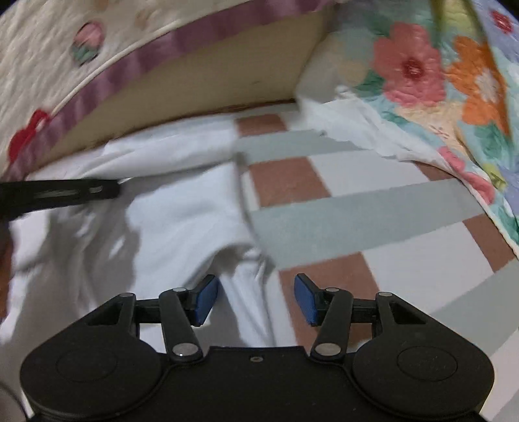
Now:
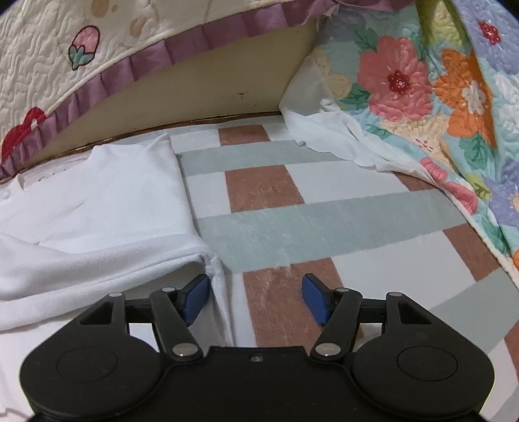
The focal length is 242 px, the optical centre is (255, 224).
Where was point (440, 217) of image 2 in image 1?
[460, 208]
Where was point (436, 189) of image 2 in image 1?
[454, 179]
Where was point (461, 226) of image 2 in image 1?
[479, 217]
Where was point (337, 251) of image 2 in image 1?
[367, 244]
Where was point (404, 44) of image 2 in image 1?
[416, 31]
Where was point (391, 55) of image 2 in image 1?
[404, 41]
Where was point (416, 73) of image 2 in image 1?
[430, 59]
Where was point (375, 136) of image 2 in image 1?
[393, 124]
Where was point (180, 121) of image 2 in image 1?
[194, 113]
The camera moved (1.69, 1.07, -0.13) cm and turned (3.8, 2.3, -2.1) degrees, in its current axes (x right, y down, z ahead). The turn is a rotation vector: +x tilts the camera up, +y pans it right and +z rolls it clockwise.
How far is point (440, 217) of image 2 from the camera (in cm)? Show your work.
Same point in image 1: (460, 208)
Lens distortion: too large to triangulate
Depth ~ 20.6 cm
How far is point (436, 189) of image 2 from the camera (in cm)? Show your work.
Same point in image 1: (454, 179)
Lens distortion: too large to triangulate
Depth ~ 24.0 cm
